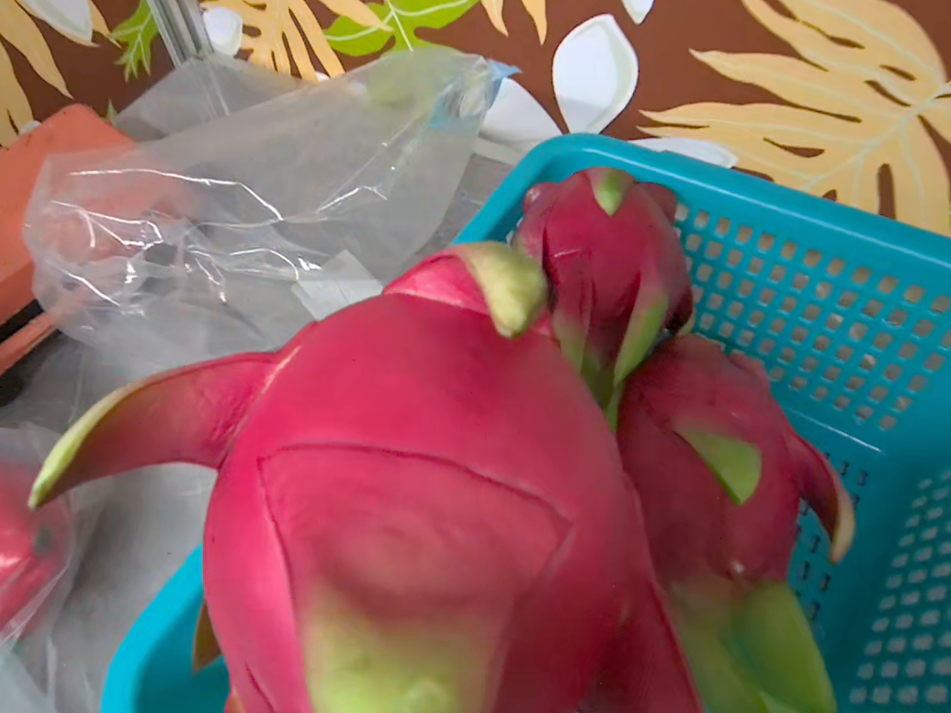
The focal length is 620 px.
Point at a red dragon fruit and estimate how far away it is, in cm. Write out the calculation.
Location: (596, 229)
Edge pixels: (576, 173), (649, 349)
Span in the image = √((649 − 576)² + (349 − 173)²) = 191 px
Physical span ≈ 8.7 cm
Depth = focal length × physical span ÷ span in the image = 620 × 8.7 ÷ 191 = 28.2 cm
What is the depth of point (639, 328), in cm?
25.2
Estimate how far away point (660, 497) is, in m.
0.232
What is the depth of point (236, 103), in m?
0.624
